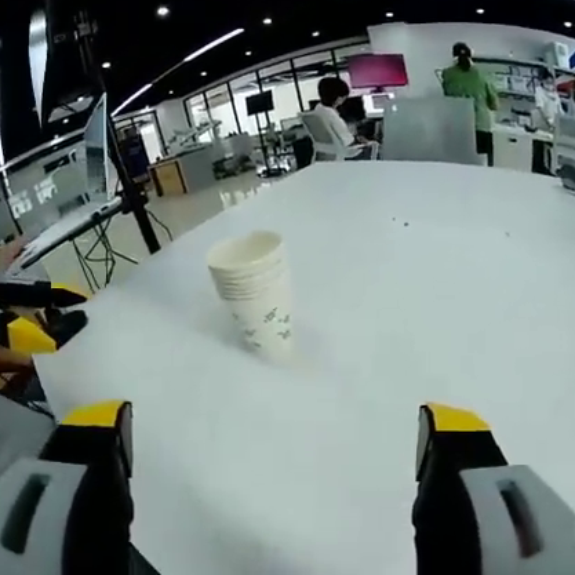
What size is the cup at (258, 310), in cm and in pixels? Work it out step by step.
True size ≈ 13.0 cm
Edges: (241, 238), (270, 358)
Apparent size = √((270 − 241)² + (358 − 238)²) = 123 px
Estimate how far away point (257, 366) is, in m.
0.288
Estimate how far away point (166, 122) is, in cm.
538.6
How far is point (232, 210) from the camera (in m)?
0.810
